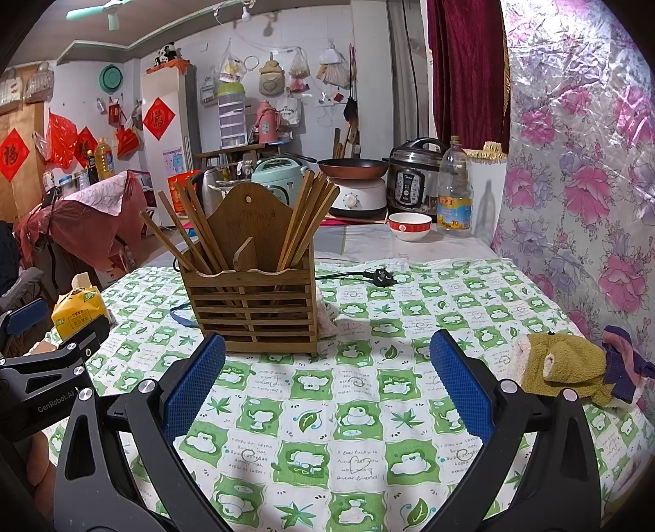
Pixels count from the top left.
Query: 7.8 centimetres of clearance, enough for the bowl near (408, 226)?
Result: No
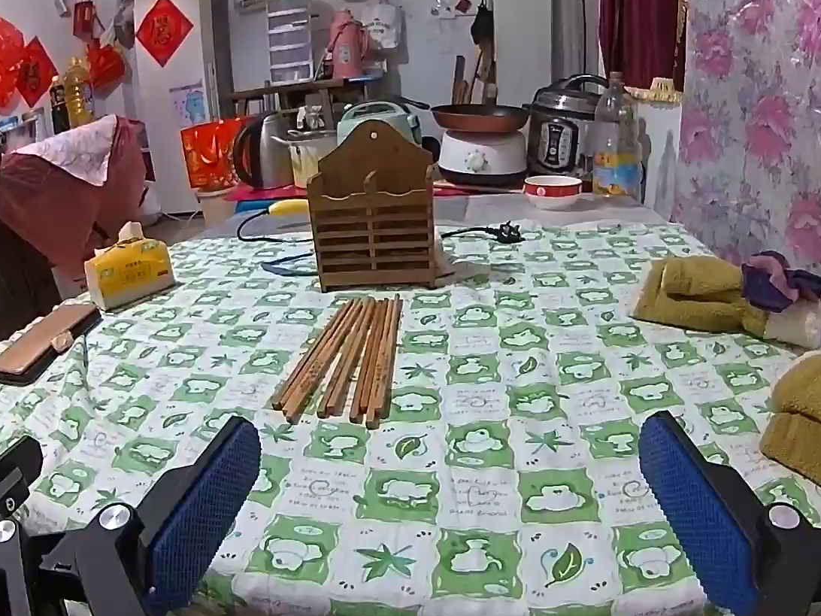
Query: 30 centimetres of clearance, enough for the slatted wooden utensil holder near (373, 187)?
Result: Yes
